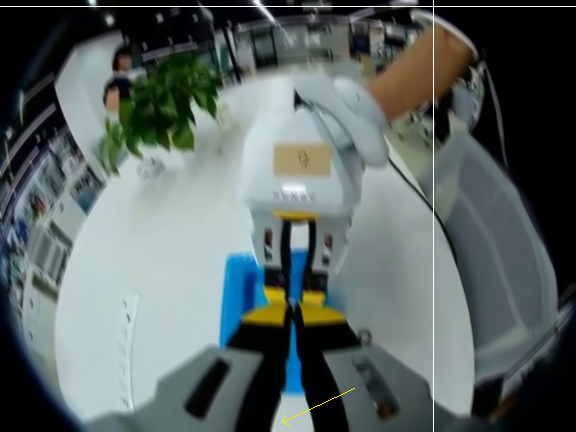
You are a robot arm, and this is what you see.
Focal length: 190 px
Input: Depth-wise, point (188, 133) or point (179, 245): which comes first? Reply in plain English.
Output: It's point (179, 245).
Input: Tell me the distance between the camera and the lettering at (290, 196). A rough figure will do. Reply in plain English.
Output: The depth is 0.09 m.
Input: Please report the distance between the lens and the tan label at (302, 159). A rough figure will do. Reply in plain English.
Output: 0.08 m or so.
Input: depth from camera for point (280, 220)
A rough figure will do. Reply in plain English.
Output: 0.16 m, roughly.
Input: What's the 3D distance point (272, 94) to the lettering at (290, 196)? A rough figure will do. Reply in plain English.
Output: My estimate is 0.99 m.
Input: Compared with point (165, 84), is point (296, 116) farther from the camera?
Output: no
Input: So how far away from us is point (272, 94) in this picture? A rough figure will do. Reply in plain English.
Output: That's 0.84 m.
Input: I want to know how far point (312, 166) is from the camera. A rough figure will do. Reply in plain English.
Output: 0.08 m, roughly.
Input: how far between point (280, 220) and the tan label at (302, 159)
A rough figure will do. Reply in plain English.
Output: approx 0.08 m
